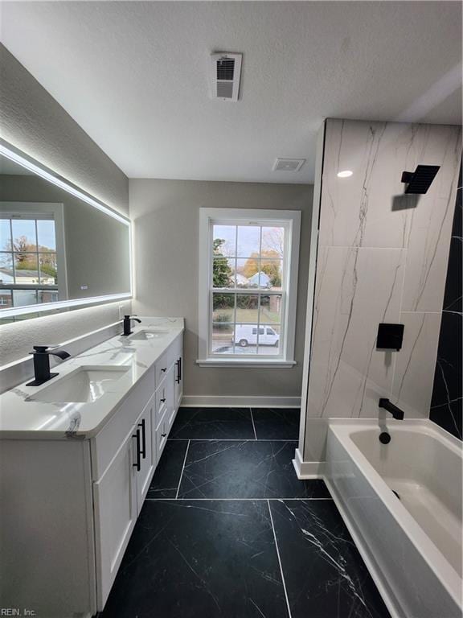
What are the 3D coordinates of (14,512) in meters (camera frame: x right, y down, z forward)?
(-0.79, 0.74, 0.88)

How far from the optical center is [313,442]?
176 cm

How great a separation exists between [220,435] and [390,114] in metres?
2.70

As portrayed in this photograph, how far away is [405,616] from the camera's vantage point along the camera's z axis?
3.31ft

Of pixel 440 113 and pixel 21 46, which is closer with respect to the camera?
pixel 21 46

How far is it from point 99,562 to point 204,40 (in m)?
2.19

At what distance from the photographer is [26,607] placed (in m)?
0.93

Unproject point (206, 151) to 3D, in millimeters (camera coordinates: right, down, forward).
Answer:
(-198, -1270, 1955)

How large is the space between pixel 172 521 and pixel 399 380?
1.74 meters

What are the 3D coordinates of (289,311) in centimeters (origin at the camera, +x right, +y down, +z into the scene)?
(64, 3, 267)

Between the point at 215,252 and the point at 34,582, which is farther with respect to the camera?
the point at 215,252

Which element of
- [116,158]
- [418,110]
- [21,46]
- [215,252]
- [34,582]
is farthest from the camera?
[215,252]

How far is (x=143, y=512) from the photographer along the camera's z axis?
58.7 inches

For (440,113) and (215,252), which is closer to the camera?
(440,113)

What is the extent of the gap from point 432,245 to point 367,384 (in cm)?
104

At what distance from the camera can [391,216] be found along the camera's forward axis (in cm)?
160

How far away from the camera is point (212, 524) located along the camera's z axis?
4.68ft

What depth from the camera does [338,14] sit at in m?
0.93

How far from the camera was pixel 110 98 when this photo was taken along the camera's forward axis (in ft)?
4.57

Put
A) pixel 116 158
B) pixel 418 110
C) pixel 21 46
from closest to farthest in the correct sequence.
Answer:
pixel 21 46, pixel 418 110, pixel 116 158

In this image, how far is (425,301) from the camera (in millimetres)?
1667

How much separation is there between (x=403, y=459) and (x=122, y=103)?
294cm

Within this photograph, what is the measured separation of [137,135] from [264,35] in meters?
1.10
